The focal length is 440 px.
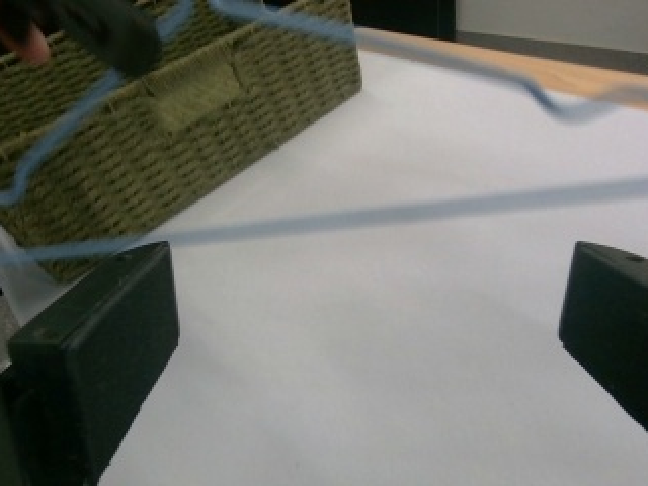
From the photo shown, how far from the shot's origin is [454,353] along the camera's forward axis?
27.0 cm

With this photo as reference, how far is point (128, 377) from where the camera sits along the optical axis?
0.073 m

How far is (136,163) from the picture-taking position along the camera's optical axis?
0.378 m

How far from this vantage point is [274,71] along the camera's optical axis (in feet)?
1.414

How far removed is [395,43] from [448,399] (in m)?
0.504

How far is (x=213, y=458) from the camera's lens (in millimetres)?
256

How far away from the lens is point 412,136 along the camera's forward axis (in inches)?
16.97

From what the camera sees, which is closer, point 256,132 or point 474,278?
point 474,278

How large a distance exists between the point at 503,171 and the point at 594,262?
312mm

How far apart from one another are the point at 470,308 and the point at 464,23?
216.0cm

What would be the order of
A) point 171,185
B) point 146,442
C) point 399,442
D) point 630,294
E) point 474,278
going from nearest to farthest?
point 630,294
point 399,442
point 146,442
point 474,278
point 171,185

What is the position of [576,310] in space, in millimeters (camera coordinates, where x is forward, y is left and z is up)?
(89, -51, -14)

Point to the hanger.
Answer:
[406,215]

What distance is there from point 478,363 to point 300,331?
117 mm

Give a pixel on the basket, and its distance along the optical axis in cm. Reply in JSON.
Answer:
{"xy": [203, 92], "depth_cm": 39.4}

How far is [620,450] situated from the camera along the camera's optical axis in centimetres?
21.7

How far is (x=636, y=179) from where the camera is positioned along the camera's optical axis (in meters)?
0.334

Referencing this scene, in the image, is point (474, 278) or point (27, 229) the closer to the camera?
point (474, 278)

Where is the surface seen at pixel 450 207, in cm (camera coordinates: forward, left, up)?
(35.5, -10.2, 2.9)
